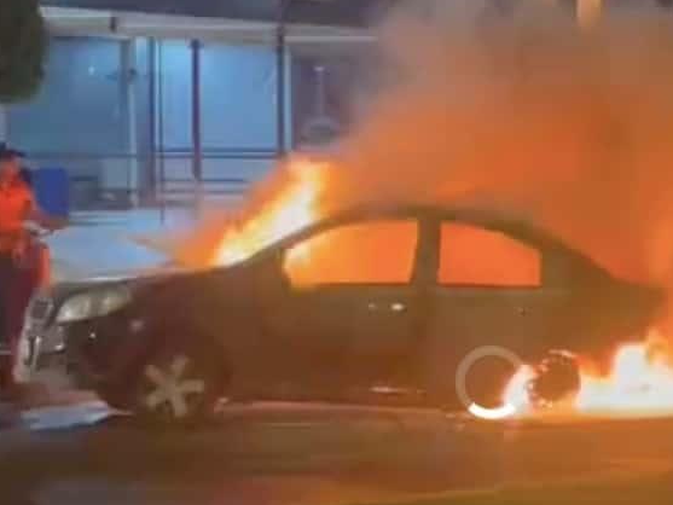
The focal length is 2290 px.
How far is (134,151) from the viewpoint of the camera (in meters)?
43.7

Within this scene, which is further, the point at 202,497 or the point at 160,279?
the point at 160,279

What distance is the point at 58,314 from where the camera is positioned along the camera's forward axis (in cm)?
1419

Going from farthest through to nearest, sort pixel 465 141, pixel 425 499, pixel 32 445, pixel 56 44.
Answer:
pixel 56 44, pixel 465 141, pixel 32 445, pixel 425 499

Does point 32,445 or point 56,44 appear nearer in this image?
point 32,445

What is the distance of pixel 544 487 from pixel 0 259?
6.94m

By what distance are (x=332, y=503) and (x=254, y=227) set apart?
17.3 feet

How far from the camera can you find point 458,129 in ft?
55.7

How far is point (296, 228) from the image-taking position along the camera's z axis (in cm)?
1512

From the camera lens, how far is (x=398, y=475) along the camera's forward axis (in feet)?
38.5

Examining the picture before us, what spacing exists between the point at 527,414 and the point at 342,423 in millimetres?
1161

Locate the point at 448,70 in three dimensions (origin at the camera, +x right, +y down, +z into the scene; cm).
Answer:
(86, -139, 1760)

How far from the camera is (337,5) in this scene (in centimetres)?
3905

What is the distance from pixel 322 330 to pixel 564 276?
5.01 feet

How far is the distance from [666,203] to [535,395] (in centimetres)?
312

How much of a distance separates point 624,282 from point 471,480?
3039 mm

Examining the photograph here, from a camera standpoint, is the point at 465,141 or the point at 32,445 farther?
the point at 465,141

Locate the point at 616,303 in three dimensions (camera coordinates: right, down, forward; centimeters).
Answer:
(172, 31, 1403)

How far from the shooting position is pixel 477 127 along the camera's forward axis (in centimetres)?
1678

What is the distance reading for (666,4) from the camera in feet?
58.7

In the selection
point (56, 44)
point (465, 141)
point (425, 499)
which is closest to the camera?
point (425, 499)

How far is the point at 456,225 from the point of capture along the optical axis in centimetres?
1421

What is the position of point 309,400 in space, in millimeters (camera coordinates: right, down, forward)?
(-162, 903, 13970)
